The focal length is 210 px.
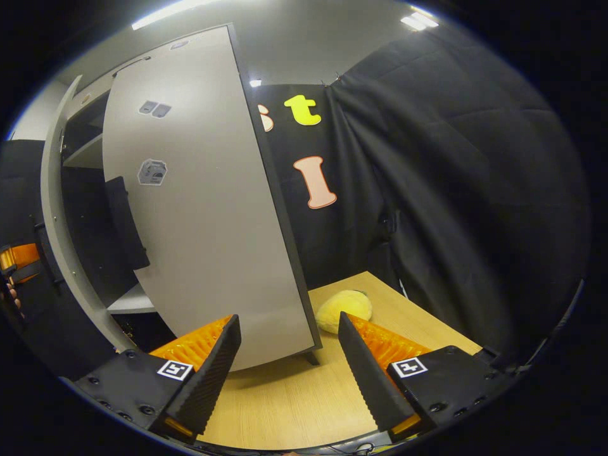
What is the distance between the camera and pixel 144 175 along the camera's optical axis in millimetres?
215

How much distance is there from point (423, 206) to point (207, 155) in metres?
0.83

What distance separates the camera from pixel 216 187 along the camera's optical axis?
10.23 inches

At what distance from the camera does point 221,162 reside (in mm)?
255

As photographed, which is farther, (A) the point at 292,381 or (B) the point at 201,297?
(A) the point at 292,381

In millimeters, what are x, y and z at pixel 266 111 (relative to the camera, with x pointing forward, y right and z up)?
(904, -183, 709)

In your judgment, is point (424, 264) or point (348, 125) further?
point (348, 125)

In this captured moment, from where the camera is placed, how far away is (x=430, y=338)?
15.88 inches

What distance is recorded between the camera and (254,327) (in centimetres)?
32.1

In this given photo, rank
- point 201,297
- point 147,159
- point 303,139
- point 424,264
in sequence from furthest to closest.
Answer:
point 303,139, point 424,264, point 201,297, point 147,159

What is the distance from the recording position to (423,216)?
76.9 cm

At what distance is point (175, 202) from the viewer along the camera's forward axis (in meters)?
0.24

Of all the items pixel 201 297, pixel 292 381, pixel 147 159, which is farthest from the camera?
pixel 292 381

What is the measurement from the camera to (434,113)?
531 millimetres

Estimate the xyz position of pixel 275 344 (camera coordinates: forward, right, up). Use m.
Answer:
(0.345, -0.054, -0.270)

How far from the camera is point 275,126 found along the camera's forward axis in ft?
3.02

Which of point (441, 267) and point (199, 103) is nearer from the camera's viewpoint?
point (199, 103)

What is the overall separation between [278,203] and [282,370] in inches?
18.97

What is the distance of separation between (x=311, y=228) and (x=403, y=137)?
0.67 meters

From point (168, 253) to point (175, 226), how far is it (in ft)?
0.16

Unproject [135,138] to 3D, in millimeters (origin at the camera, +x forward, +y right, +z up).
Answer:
(195, -249, 158)

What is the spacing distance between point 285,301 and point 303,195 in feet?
2.37

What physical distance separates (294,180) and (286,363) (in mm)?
860
